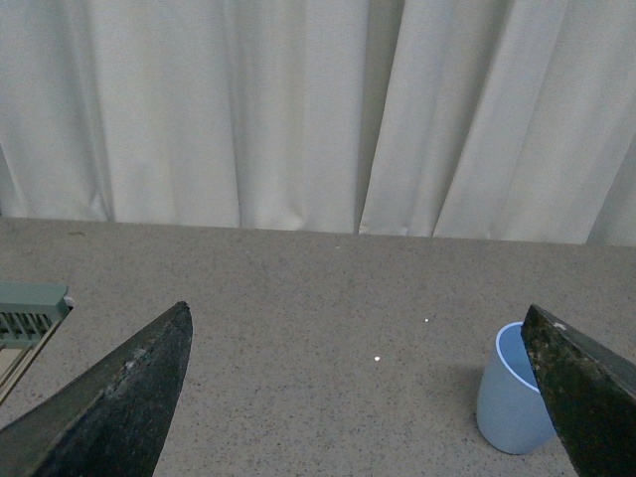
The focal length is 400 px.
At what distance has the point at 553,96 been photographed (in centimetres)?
55.6

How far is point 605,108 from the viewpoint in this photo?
0.555 meters

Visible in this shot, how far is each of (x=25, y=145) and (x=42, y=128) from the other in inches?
1.64

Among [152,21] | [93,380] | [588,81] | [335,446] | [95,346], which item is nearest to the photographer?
[93,380]

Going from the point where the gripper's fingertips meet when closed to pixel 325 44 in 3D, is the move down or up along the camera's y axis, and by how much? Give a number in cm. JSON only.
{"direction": "up", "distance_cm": 27.8}

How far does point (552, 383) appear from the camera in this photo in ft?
0.286

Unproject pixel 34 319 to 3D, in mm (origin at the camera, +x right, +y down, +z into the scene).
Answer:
(-331, 88, 458)

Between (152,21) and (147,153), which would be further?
(147,153)

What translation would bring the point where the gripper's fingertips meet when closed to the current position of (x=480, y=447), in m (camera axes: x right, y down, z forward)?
(0.140, 0.170, 0.262)

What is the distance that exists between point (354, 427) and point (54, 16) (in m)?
0.615

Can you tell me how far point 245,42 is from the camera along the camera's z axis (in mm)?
516

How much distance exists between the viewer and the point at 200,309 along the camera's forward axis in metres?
0.494

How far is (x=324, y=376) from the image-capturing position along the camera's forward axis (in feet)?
1.378

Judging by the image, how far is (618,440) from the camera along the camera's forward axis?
71 millimetres

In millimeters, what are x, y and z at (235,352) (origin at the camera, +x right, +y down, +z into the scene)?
(-91, 119, 438)

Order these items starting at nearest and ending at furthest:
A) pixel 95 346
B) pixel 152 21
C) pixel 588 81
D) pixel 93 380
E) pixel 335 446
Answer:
pixel 93 380 → pixel 335 446 → pixel 95 346 → pixel 152 21 → pixel 588 81

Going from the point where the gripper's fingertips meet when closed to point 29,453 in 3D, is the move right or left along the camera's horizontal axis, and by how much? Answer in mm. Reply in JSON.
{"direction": "left", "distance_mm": 52}

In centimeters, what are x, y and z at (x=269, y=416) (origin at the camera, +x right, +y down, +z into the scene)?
(-4.6, 16.4, 37.7)

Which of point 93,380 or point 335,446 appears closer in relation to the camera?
point 93,380

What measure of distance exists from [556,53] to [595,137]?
14.0 centimetres

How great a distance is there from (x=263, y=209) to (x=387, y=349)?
31.3cm

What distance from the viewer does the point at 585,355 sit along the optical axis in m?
0.078

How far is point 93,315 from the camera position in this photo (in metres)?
0.478

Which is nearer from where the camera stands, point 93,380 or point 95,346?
point 93,380

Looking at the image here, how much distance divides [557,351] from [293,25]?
52.3cm

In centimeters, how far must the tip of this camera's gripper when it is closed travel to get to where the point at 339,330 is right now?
38.5

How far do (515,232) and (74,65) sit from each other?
0.721 meters
